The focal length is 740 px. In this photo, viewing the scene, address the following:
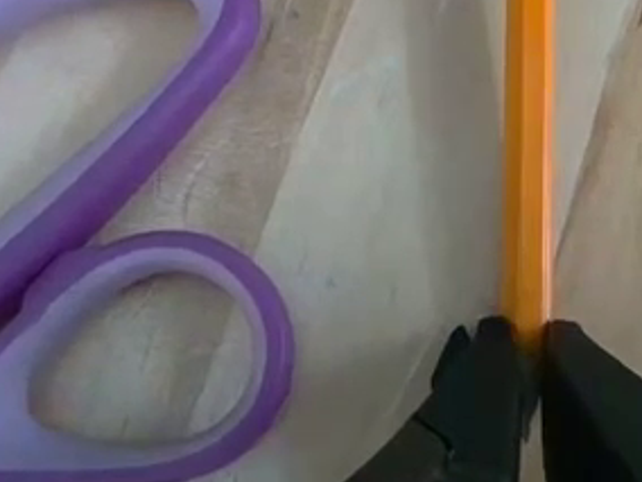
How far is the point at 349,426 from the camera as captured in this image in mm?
107

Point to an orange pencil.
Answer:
(532, 87)

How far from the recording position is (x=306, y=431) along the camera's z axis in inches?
4.24

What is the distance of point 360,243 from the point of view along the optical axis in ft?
0.369

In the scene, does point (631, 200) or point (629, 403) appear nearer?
point (629, 403)

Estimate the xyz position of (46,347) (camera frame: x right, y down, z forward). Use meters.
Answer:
(-0.036, 0.014, 0.107)

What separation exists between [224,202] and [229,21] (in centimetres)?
2.7

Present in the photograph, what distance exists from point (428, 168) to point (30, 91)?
60 millimetres

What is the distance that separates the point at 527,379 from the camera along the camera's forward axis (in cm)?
9.6

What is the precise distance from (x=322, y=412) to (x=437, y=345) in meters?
0.019

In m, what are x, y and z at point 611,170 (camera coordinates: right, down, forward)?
(0.046, -0.011, 0.111)

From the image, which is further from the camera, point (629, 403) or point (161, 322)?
point (161, 322)

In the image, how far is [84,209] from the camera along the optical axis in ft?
0.357

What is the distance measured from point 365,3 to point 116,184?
0.047m

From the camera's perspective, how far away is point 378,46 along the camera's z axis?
0.387 ft

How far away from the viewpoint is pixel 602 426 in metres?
0.070

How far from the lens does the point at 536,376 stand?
9.6 centimetres
